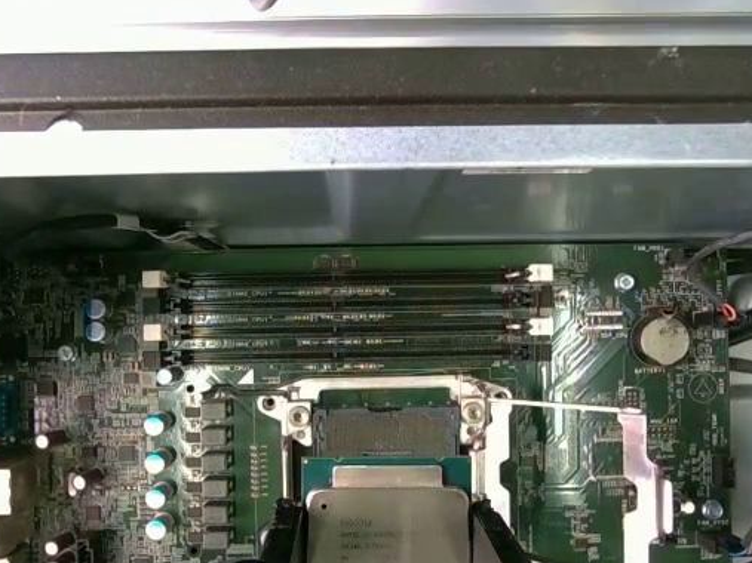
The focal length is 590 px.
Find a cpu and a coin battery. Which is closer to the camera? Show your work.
Cpu: at (386, 559), depth ≈ 15.0 cm
Coin battery: at (659, 338), depth ≈ 23.6 cm
Compare the depths: 15.0 < 23.6
Closer: cpu
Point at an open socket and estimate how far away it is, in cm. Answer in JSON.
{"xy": [380, 428], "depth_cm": 23.8}
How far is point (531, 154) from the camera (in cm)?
9.1
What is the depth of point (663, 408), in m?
0.242
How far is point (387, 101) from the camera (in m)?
0.090
